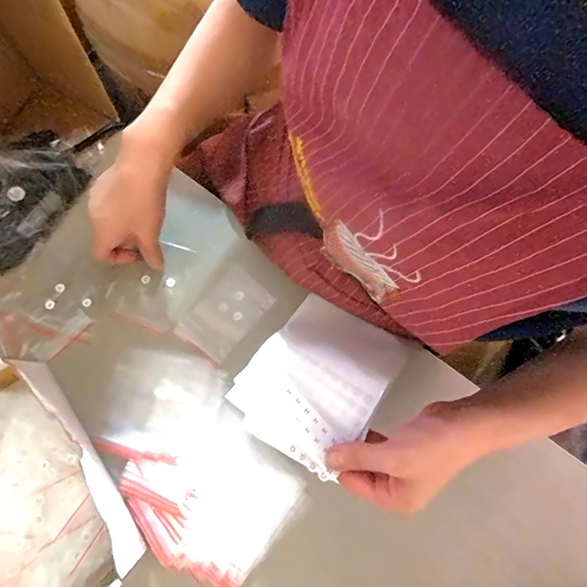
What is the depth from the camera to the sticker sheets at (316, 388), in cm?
37.7
